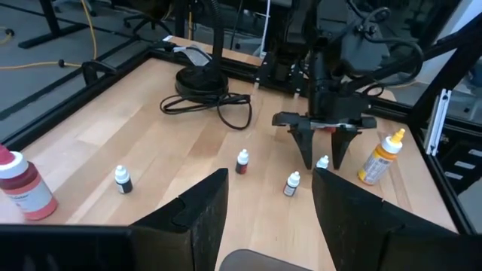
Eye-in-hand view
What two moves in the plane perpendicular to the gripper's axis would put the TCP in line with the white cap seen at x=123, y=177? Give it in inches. You'd move 7.0 inches to the left and 4.4 inches down.
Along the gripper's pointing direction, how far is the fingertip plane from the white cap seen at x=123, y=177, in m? I'd say 0.200 meters.
